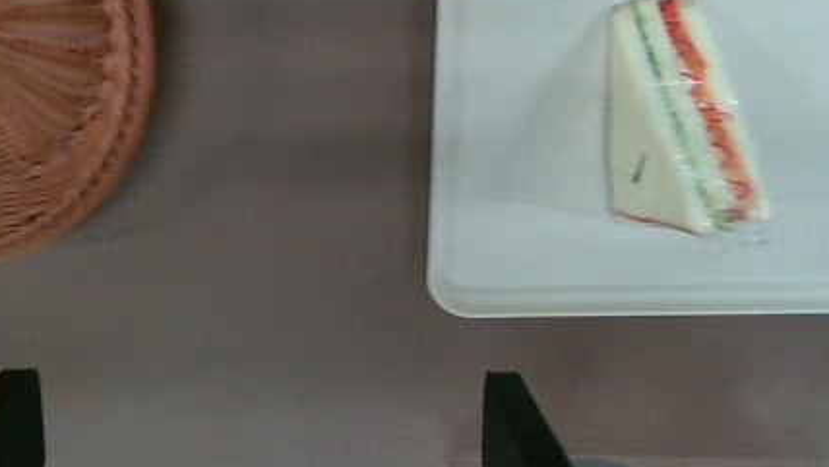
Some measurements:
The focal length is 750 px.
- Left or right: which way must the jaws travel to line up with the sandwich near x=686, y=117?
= right
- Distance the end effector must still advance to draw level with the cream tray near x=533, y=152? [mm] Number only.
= 330
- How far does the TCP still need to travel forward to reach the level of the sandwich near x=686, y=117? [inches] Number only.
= 10.2
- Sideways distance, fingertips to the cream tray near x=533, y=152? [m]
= right by 0.151
